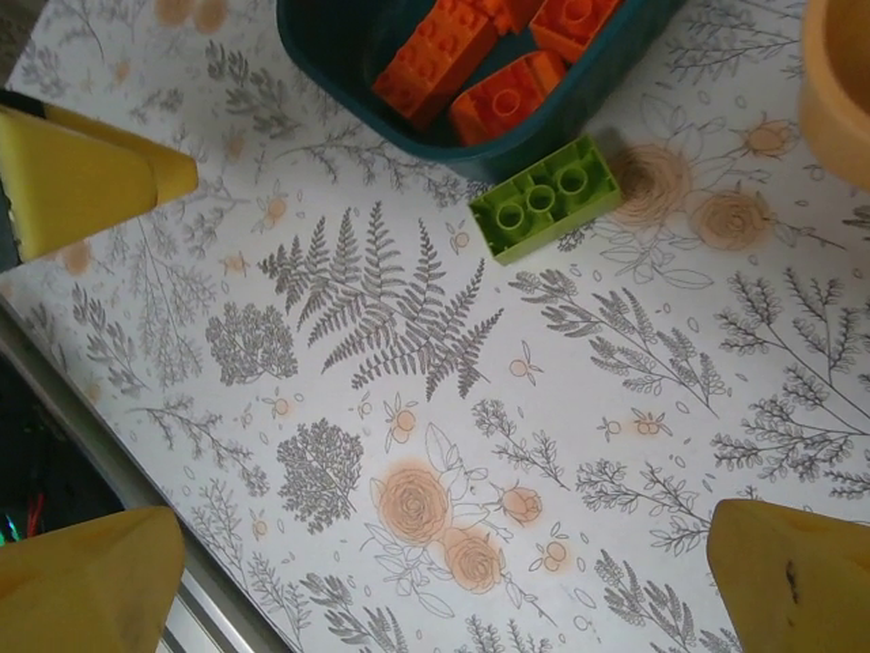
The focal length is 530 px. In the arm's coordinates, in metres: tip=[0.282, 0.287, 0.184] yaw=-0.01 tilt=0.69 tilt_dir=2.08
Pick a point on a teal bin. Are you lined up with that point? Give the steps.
Teal bin: at (340, 41)
Where the gripper would land, going straight down: (578, 449)
Offset right in the picture ≈ -0.108 m
Offset up in the picture ≈ 0.217 m
Picture right, in the arm's axes = (cos(yaw), sin(yaw)) = (cos(-0.01), sin(-0.01)) = (1.000, -0.010)
Picture up, in the arm's axes = (-sin(yaw), cos(yaw)) = (0.010, 1.000)
Move = offset right × picture right + offset up × picture up = -0.108 × (1.000, -0.010) + 0.217 × (0.010, 1.000) = (-0.106, 0.218) m
Target = tip + move = (0.282, 0.287) + (-0.106, 0.218) = (0.176, 0.505) m
Distance to move = √((-0.106)² + 0.218²) = 0.242 m
Lined up (within 0.02 m)? 0.242 ≥ 0.02, so no
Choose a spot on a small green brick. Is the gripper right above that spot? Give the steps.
Small green brick: at (568, 189)
Where the gripper would land, going straight down: (578, 449)
Offset right in the picture ≈ 0.005 m
Offset up in the picture ≈ 0.121 m
Picture right, in the arm's axes = (cos(yaw), sin(yaw)) = (cos(-0.01), sin(-0.01)) = (1.000, -0.010)
Picture up, in the arm's axes = (-sin(yaw), cos(yaw)) = (0.010, 1.000)
Move = offset right × picture right + offset up × picture up = 0.005 × (1.000, -0.010) + 0.121 × (0.010, 1.000) = (0.006, 0.121) m
Target = tip + move = (0.282, 0.287) + (0.006, 0.121) = (0.288, 0.408) m
Distance to move = √(0.006² + 0.121²) = 0.121 m
Lined up (within 0.02 m)? 0.121 ≥ 0.02, so no
